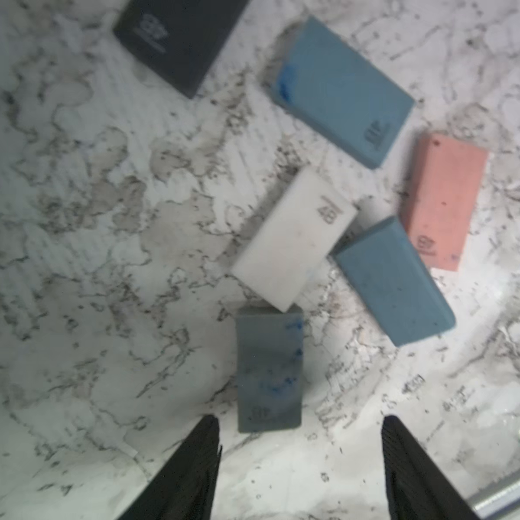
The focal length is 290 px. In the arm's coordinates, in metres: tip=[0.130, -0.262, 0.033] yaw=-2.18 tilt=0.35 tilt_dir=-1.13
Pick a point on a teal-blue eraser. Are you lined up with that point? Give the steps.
Teal-blue eraser: pixel (270, 331)
Where the gripper would land: (288, 401)
Error right in the picture: about -0.007 m
Error up in the picture: about 0.026 m
Picture right, in the arm's axes = (cos(yaw), sin(yaw)) = (cos(-2.18), sin(-2.18)) = (-0.572, -0.820)
Picture up, in the arm's axes = (-sin(yaw), cos(yaw)) = (0.820, -0.572)
Move = error right * picture right + error up * picture up = -0.007 * (-0.572, -0.820) + 0.026 * (0.820, -0.572) = (0.025, -0.009) m
Goal = tip + move = (0.130, -0.262) + (0.025, -0.009) = (0.155, -0.271) m
Distance to move = sqrt(0.025^2 + (-0.009)^2) = 0.027 m
Lined up (within 0.02 m)? 0.027 >= 0.02, so no
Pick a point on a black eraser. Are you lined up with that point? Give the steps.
Black eraser: pixel (174, 33)
Where the gripper would land: (288, 401)
Error right in the picture: about -0.033 m
Error up in the picture: about 0.114 m
Picture right, in the arm's axes = (cos(yaw), sin(yaw)) = (cos(-2.18), sin(-2.18)) = (-0.572, -0.820)
Picture up, in the arm's axes = (-sin(yaw), cos(yaw)) = (0.820, -0.572)
Move = error right * picture right + error up * picture up = -0.033 * (-0.572, -0.820) + 0.114 * (0.820, -0.572) = (0.112, -0.038) m
Goal = tip + move = (0.130, -0.262) + (0.112, -0.038) = (0.242, -0.300) m
Distance to move = sqrt(0.112^2 + (-0.038)^2) = 0.118 m
Lined up (within 0.02 m)? 0.118 >= 0.02, so no
